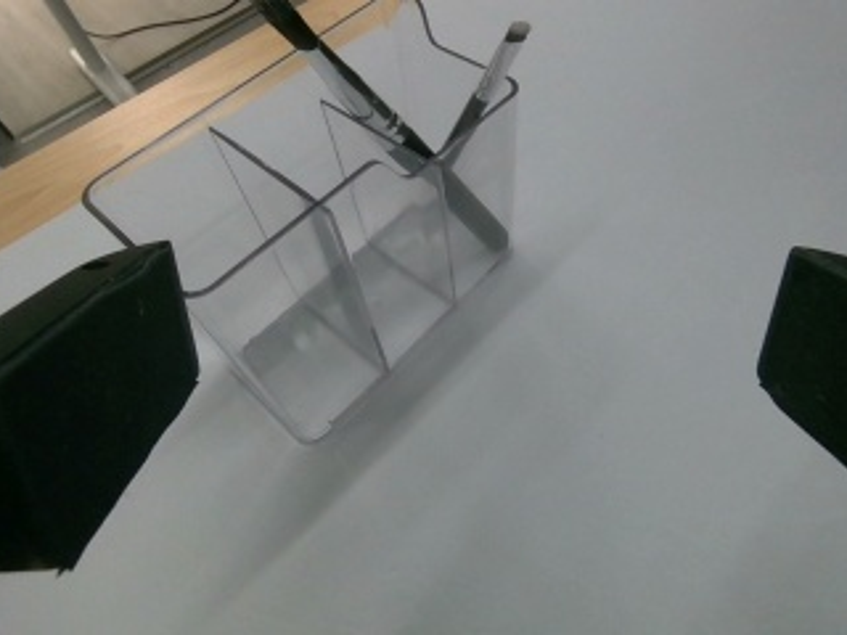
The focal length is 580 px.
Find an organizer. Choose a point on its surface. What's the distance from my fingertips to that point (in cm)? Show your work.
Where the fingertips would meet: at (469, 292), depth ~ 10.8 cm
Organizer: at (334, 250), depth ~ 16.3 cm
Ahead = object depth - fingertip depth = 16.3 - 10.8 = 5.5 cm
Right of the fingertips ~ -3.6 cm
Down from the fingertips ~ -1.4 cm
Straight-line distance = sqrt(ahead**2 + right**2 + down**2) = sqrt(5.5**2 + (-3.6)**2 + (-1.4)**2) = 6.7 cm
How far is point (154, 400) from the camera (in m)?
0.077
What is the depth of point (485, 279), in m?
0.256
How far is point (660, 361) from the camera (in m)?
0.226
